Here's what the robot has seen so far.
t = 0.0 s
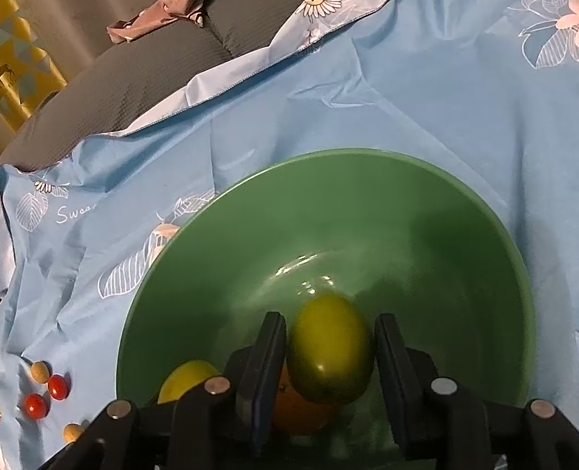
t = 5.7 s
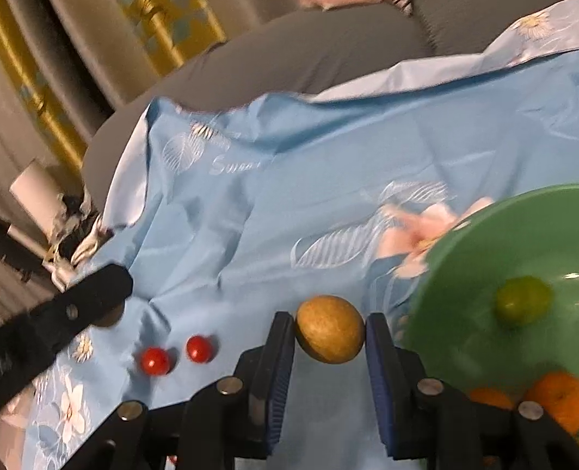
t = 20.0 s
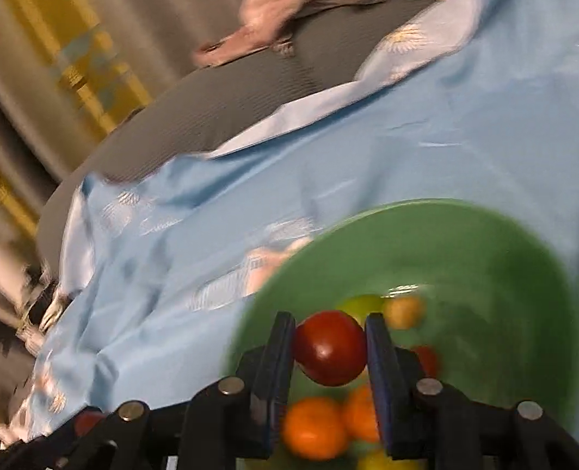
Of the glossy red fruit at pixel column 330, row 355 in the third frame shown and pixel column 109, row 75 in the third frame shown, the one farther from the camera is pixel column 109, row 75 in the third frame shown.
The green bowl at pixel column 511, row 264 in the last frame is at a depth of 16.5 cm.
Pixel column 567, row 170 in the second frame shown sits 24.0 cm from the camera.
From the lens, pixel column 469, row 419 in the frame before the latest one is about 5.9 cm away.
